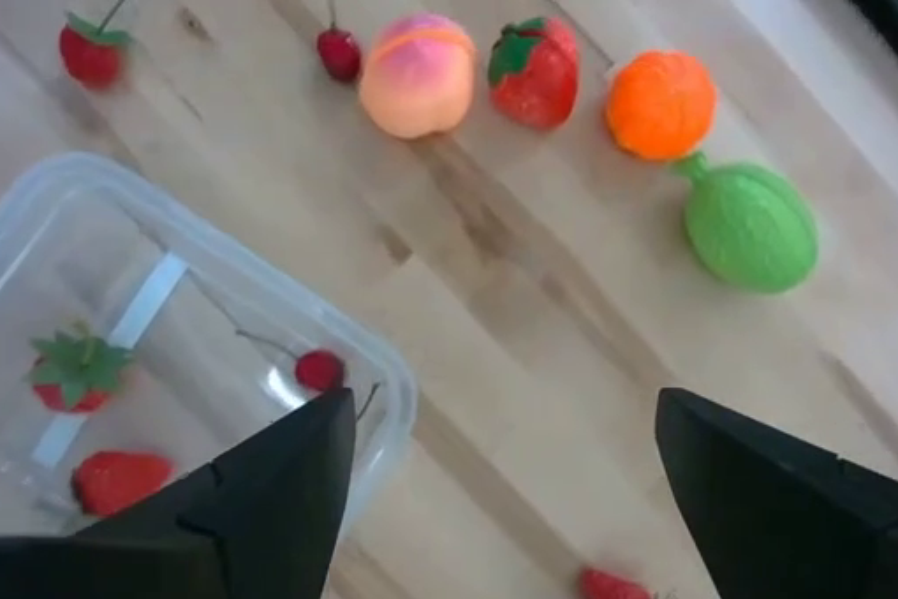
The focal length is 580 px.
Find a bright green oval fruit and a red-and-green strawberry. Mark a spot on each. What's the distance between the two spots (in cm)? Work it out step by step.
Bright green oval fruit: at (749, 221), depth ~ 26.6 cm
Red-and-green strawberry: at (534, 60), depth ~ 25.5 cm
Offset in the image plane ~ 12.3 cm
Depth offset = 26.6 - 25.5 = 1.1 cm
Total distance = sqrt(offset in the image plane**2 + depth offset**2) = sqrt(12.3**2 + 1.1**2) = 12.3 cm
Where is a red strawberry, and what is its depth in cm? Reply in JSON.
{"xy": [120, 476], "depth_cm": 25.0}
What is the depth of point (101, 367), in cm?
24.6
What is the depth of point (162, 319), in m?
0.27
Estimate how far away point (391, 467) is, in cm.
28.5
